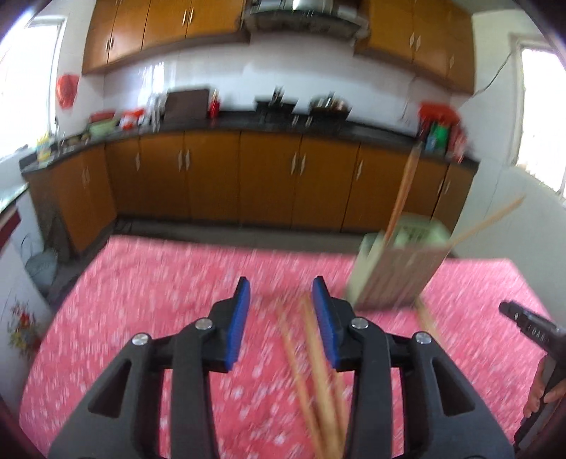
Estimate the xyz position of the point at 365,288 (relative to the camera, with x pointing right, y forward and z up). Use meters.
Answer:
(0.109, 0.261, -0.075)

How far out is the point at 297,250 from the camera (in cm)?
137.6

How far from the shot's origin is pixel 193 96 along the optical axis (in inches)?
54.81

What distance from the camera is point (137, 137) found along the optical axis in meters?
1.11

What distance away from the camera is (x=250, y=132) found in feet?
3.77

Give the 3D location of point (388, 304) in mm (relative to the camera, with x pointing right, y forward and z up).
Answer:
(161, 284, -110)

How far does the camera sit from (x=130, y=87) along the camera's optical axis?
1.32 meters

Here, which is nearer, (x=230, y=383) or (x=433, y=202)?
(x=230, y=383)

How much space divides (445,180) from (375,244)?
5.080 ft

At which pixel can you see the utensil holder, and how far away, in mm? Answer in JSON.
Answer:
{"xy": [396, 268], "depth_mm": 237}

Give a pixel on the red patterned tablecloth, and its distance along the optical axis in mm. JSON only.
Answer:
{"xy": [142, 318], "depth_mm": 238}

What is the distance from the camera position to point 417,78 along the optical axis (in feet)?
4.22

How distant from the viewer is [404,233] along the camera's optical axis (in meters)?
0.27

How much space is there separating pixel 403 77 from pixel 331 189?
1294mm

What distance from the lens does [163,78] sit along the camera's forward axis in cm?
132.9

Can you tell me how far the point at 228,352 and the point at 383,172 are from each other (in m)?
1.44

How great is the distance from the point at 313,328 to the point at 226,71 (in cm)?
182.5

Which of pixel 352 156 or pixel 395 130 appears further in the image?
pixel 395 130

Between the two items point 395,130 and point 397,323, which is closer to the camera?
point 397,323
